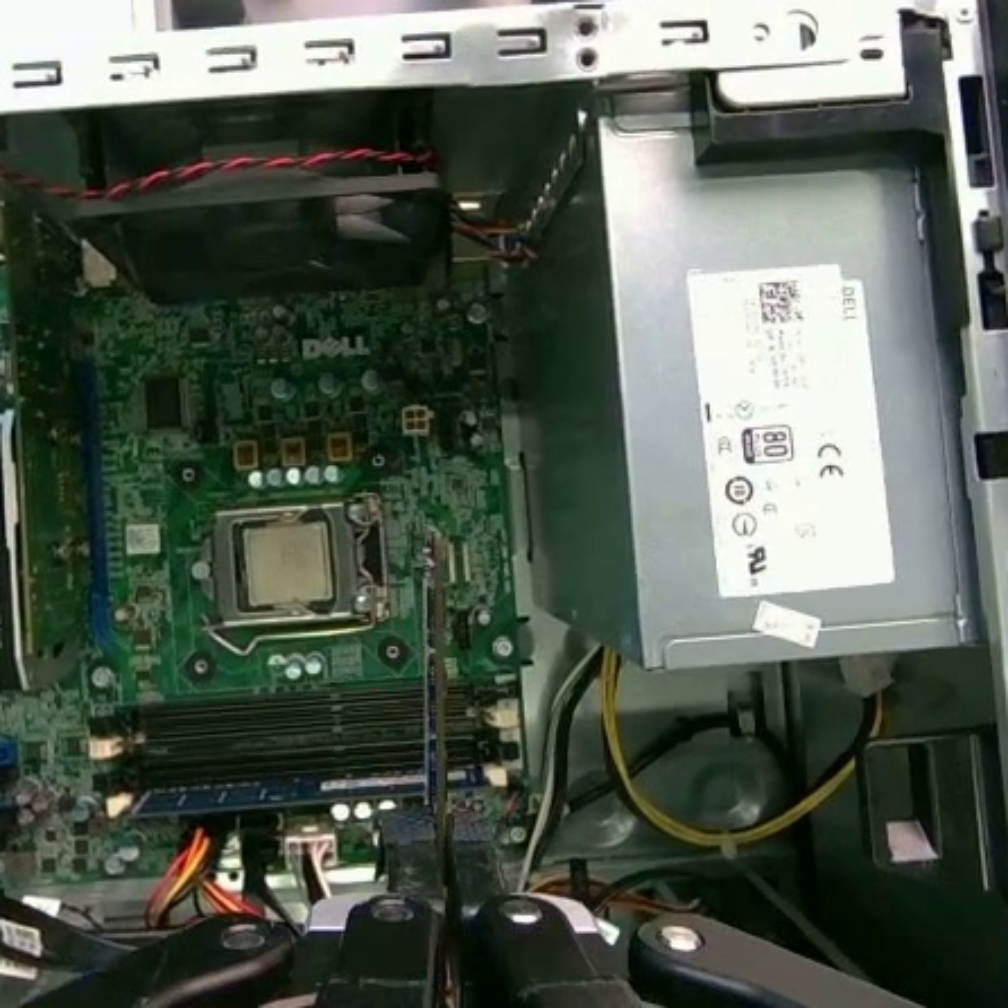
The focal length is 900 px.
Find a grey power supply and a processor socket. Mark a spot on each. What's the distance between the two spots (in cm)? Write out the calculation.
Grey power supply: at (746, 374), depth ≈ 21.5 cm
Processor socket: at (288, 561), depth ≈ 34.7 cm
Offset in the image plane ≈ 13.6 cm
Depth offset = 34.7 − 21.5 = 13.2 cm
Distance = √(offset in the image plane² + depth offset²) = √(13.6² + 13.2²) = 19.0 cm
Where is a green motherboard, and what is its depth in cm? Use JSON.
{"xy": [224, 419], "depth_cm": 35.4}
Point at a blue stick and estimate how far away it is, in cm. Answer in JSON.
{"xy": [270, 794], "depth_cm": 32.8}
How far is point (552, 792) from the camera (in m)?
0.344
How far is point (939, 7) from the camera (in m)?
0.210
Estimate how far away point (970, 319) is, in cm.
20.6
